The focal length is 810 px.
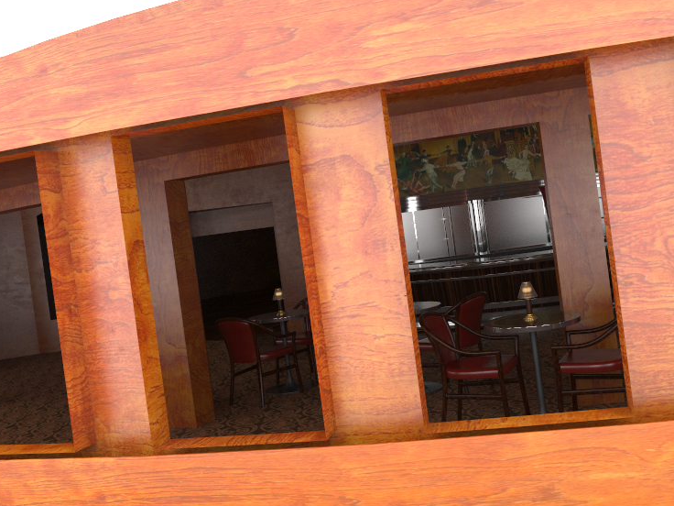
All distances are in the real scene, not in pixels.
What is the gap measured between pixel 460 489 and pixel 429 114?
3251 millimetres

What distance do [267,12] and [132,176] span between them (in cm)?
104

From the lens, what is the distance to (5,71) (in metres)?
3.80

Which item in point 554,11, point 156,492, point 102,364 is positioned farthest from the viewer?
point 102,364

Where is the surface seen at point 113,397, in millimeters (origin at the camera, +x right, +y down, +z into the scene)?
(-1086, 699, 3987)

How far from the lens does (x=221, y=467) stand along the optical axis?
11.8ft

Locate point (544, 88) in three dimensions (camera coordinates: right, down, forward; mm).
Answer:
(1416, -1122, 5483)

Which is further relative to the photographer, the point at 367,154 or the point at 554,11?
the point at 367,154

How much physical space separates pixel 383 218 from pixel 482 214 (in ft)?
39.3

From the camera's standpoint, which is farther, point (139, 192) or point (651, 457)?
point (139, 192)

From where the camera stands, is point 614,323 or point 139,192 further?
point 139,192

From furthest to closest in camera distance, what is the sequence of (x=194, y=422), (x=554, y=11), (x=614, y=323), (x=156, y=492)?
1. (x=194, y=422)
2. (x=614, y=323)
3. (x=156, y=492)
4. (x=554, y=11)

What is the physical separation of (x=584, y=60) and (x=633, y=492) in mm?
1722

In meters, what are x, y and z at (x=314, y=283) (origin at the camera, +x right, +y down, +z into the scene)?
(-0.10, 0.13, 3.58)

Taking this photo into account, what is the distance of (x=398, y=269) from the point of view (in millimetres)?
3528

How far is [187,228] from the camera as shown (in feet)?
22.7

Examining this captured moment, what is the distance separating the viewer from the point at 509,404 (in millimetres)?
6124

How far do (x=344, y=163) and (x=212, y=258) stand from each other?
24.3m

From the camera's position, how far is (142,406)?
12.9ft

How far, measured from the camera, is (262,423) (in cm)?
659

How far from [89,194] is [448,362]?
286 centimetres

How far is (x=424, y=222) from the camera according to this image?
15.4 metres

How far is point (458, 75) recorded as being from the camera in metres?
3.41
